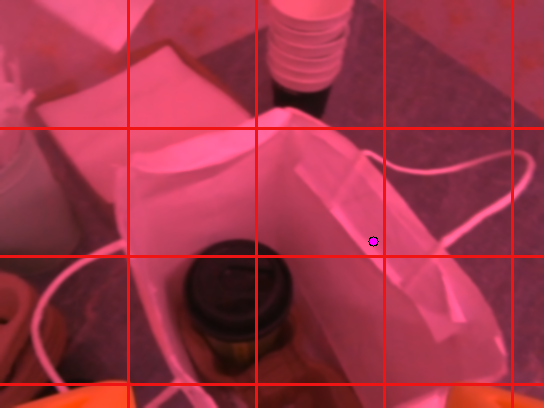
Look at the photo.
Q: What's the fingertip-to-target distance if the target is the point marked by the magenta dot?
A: About 0.209 m.
